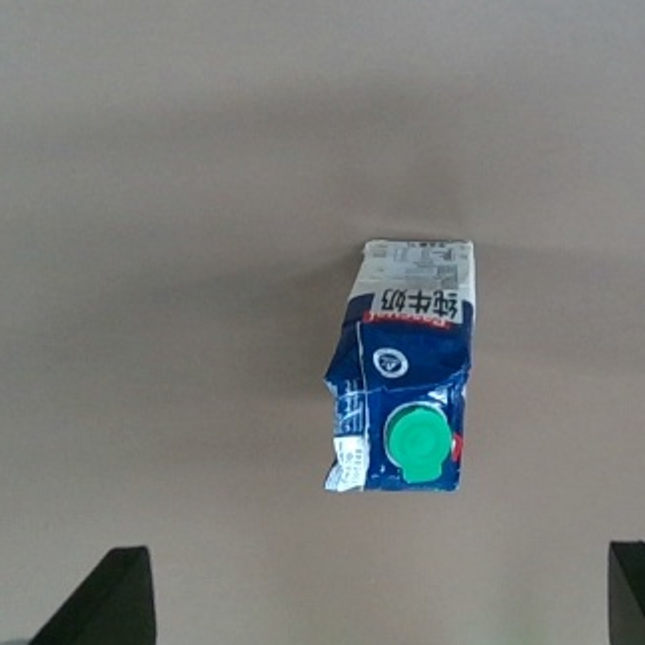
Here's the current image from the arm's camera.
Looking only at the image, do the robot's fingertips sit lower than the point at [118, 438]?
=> yes
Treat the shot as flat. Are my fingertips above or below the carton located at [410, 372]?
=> below
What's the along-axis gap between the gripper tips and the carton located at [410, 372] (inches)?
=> 8.3 in
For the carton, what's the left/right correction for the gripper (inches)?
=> right by 0.1 in
